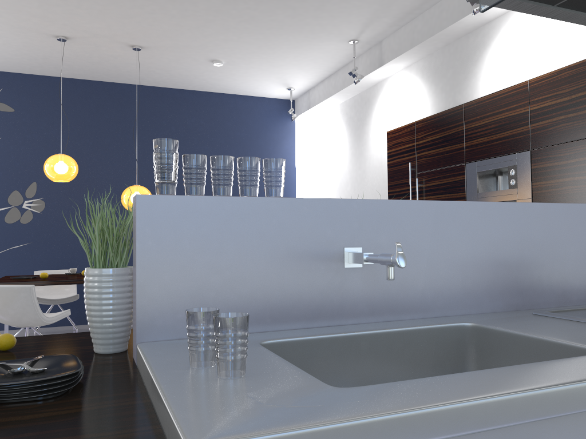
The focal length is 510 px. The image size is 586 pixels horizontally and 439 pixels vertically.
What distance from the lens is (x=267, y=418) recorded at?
76 centimetres

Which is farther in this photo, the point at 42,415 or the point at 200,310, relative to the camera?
the point at 200,310

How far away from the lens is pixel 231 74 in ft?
23.4

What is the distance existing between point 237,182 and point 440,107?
12.0 ft

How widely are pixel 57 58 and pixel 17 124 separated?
3.95 ft

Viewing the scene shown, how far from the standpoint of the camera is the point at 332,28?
221 inches

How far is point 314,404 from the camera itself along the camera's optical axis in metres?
0.81

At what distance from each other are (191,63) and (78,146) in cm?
205

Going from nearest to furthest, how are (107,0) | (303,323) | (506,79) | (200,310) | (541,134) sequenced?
(200,310) → (303,323) → (541,134) → (506,79) → (107,0)

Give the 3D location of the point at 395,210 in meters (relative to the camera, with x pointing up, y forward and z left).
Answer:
(0.03, 1.65, -0.33)

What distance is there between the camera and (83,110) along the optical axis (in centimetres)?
725

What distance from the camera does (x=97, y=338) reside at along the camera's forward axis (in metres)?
1.45

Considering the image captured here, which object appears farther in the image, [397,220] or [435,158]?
[435,158]

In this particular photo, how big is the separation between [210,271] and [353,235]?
0.46 metres

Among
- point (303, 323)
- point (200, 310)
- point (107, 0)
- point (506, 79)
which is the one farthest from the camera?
point (107, 0)

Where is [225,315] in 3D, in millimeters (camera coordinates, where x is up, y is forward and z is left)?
(-195, 1029, 137)

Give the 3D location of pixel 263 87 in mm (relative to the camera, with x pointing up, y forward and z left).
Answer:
(2023, 7751, 450)

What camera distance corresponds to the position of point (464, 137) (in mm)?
5026

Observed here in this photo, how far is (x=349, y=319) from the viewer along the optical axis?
157cm

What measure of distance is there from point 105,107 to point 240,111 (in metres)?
2.03

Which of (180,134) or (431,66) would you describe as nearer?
(431,66)

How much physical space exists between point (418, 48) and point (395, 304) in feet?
14.7

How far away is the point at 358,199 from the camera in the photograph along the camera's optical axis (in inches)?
62.9
